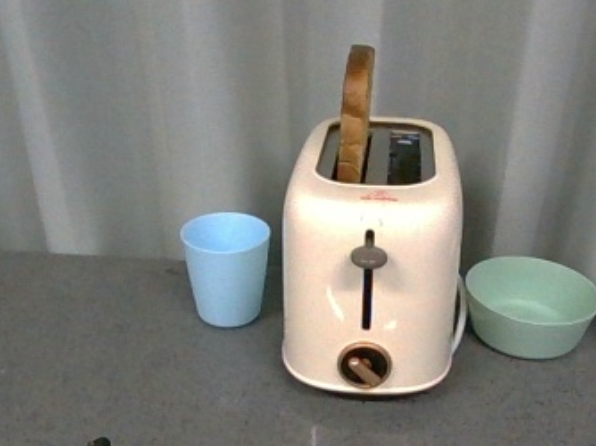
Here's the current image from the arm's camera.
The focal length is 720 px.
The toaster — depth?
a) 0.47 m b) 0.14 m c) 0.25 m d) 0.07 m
a
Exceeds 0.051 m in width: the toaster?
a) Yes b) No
a
